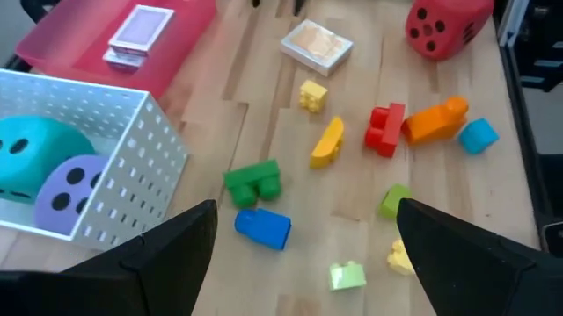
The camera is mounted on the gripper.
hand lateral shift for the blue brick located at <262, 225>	3.3 cm to the left
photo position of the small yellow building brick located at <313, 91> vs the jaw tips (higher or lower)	Higher
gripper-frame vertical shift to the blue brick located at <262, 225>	11.0 cm down
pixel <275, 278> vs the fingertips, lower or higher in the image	Lower
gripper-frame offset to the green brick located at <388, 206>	10.1 cm to the right / 9.4 cm down / 17.2 cm forward
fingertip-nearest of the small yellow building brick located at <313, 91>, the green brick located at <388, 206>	The green brick
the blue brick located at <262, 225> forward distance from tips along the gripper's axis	16.0 cm
